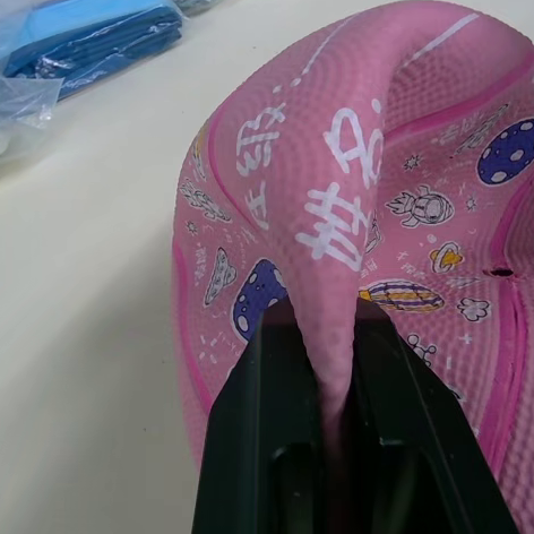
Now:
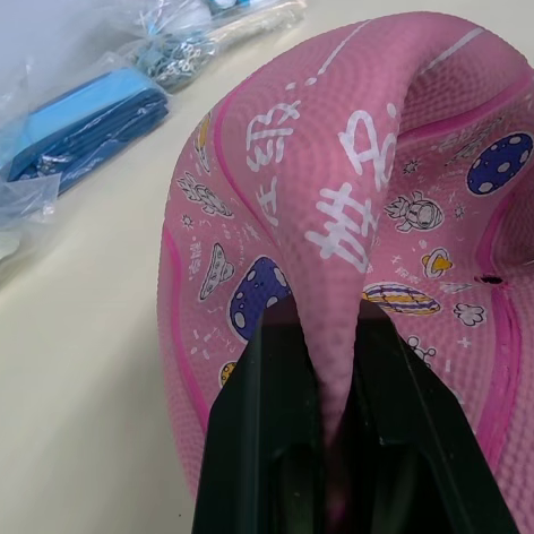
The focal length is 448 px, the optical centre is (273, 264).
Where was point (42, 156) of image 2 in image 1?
[42, 57]
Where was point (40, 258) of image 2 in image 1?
[28, 164]
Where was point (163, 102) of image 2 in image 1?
[177, 24]
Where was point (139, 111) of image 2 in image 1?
[151, 29]
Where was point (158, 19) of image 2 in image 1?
out of view
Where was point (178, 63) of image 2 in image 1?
out of view
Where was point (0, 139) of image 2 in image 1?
out of view
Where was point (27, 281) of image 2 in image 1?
[13, 185]
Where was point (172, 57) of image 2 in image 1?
out of view
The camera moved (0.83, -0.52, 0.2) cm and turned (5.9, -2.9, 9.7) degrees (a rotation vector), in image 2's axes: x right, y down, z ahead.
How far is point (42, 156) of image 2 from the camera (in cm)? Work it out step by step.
In image 1: (42, 57)
Lens distortion: small
Without the rotation = (42, 57) rotated by (-5.9, 2.9, -9.7) degrees = (52, 152)
Parallax in x = 52 - 42 = 10 px
Pixels from centre = 52 - 273 = -221 px
Depth = (focal length × move right - pixels from centre × move ahead) / parallax = (448 × 0.83 - (-221) × 0.2) / 10 = (371.84 - (-44.2)) / 10 = 416.04 / 10 = 41.6 cm
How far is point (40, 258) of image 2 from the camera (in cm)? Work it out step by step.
In image 1: (28, 164)
Lens distortion: small
Without the rotation = (28, 164) rotated by (-5.9, 2.9, -9.7) degrees = (51, 252)
Parallax in x = 51 - 40 = 11 px
Pixels from centre = 51 - 273 = -222 px
Depth = (focal length × move right - pixels from centre × move ahead) / parallax = (448 × 0.83 - (-222) × 0.2) / 11 = (371.84 - (-44.4)) / 11 = 416.24 / 11 = 37.8 cm
